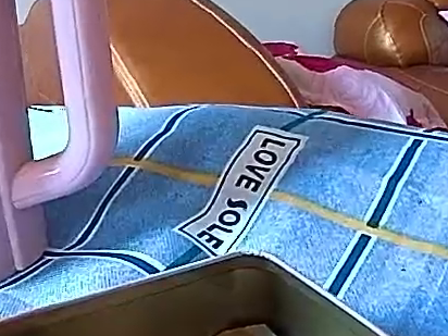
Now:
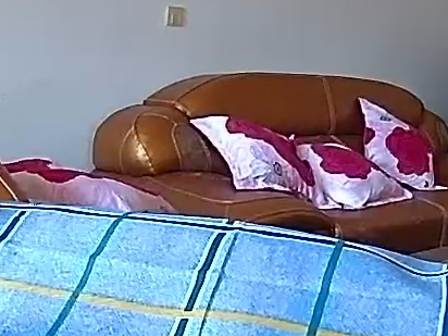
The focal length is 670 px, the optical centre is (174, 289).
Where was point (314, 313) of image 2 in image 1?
out of view
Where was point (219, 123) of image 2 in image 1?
out of view
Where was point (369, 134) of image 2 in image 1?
out of view
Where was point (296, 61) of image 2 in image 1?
out of view
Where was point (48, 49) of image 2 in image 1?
out of view
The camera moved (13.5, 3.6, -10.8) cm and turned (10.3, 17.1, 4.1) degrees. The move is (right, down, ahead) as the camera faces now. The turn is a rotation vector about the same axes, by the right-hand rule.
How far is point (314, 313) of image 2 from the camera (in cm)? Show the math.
In image 1: out of view, so can't triangulate
Estimated depth ≈ 38.8 cm
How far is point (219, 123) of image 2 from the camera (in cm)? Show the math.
In image 1: out of view, so can't triangulate
Estimated depth ≈ 243.1 cm
